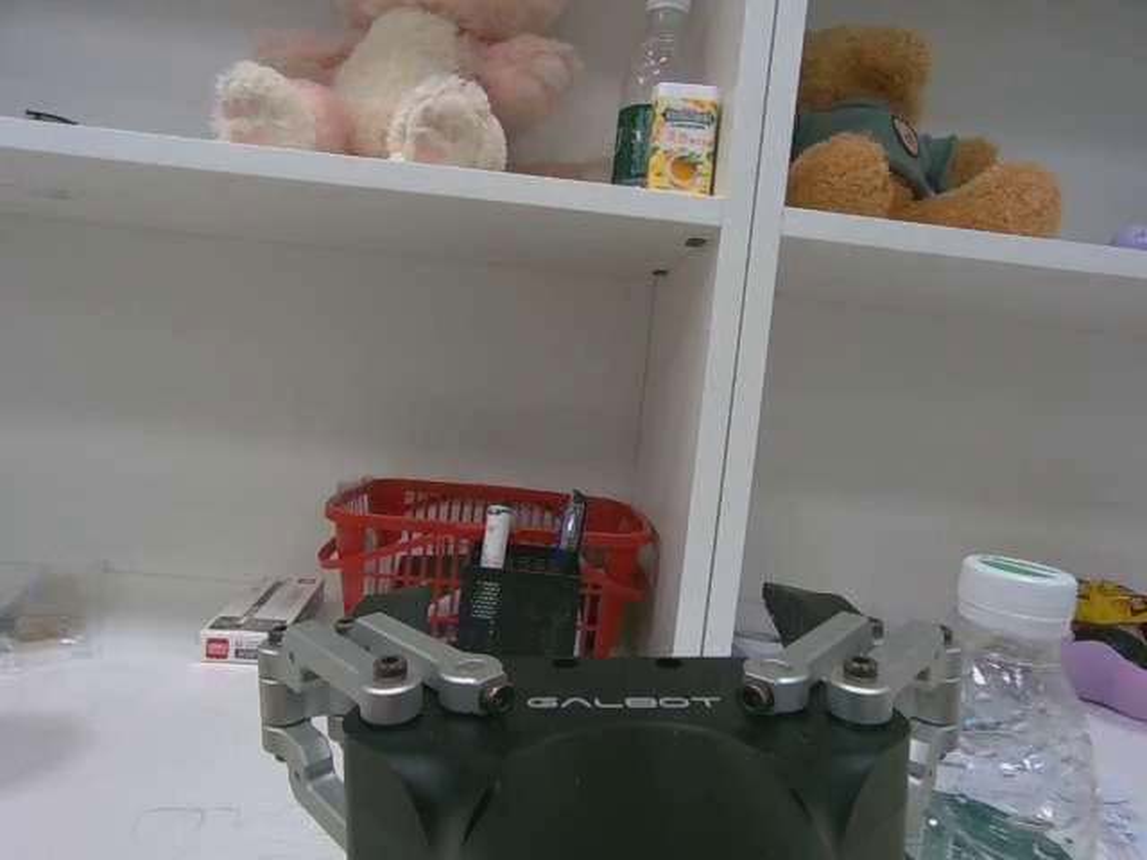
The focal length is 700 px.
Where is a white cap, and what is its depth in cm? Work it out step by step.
Location: (1013, 595)
Edge pixels: (1008, 634), (1023, 562)
Apparent span = sqrt((1023 - 1008)**2 + (634 - 562)**2) = 74 px
True span ~ 2.5 cm
Distance from the camera = focal length * true span / apparent span = 700 * 2.5 / 74 = 23.6 cm
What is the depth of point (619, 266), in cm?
60.4
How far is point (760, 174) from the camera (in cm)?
43.4
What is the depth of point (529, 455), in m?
0.680
